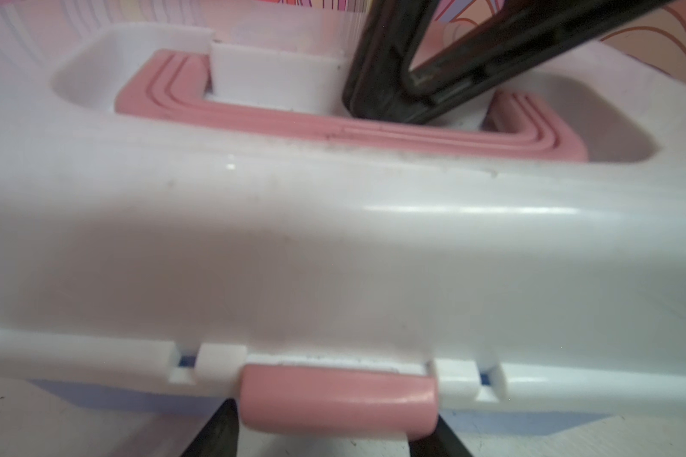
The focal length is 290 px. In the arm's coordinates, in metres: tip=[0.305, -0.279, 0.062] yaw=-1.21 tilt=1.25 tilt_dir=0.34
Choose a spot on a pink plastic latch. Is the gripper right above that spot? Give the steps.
Pink plastic latch: pixel (369, 391)
Going straight down, the gripper lands at: (319, 418)
Offset right in the picture ≈ 0.008 m
Offset up in the picture ≈ -0.007 m, ignoring height (the point only appears above the landing spot because of the viewpoint)
Picture right, in the arm's axes = (cos(yaw), sin(yaw)) = (cos(-1.21), sin(-1.21)) = (0.353, -0.936)
Picture up, in the arm's axes = (-sin(yaw), cos(yaw)) = (0.936, 0.353)
Move = offset right × picture right + offset up × picture up = 0.008 × (0.353, -0.936) + (-0.007) × (0.936, 0.353) = (-0.004, -0.010) m
Goal = tip + move = (0.305, -0.279) + (-0.004, -0.010) = (0.301, -0.289) m
Distance to move = √((-0.004)² + (-0.010)²) = 0.011 m
Lined up (within 0.02 m)? 0.011 < 0.02, so yes
